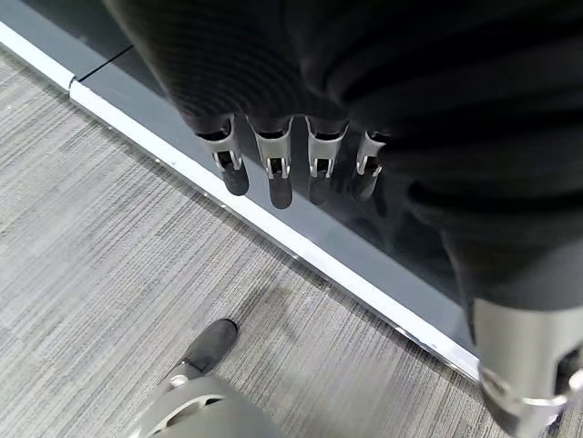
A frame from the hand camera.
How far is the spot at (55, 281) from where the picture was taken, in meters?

That's 0.543 meters.

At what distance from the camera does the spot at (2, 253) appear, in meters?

Maybe 0.541 meters.

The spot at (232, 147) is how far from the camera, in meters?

Depth: 0.139 meters.

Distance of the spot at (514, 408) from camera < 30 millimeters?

Nope.

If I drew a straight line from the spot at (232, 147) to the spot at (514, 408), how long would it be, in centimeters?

My estimate is 14.2 centimeters.

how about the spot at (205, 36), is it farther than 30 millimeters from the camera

Yep.

